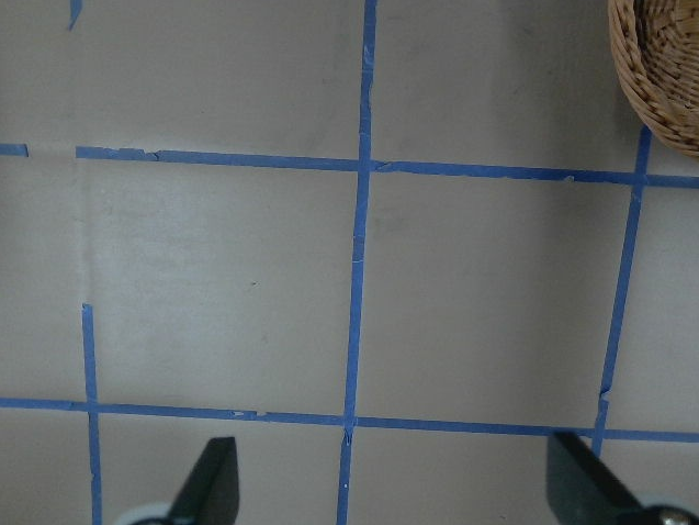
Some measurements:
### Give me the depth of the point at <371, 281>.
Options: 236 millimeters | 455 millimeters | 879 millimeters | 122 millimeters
455 millimeters

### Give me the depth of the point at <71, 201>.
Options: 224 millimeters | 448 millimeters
448 millimeters

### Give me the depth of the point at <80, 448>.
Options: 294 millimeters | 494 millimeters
494 millimeters

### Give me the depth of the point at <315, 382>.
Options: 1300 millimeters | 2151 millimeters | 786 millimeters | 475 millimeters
475 millimeters

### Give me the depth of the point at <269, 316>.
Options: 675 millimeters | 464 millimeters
464 millimeters

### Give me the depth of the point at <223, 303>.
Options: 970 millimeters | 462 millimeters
462 millimeters

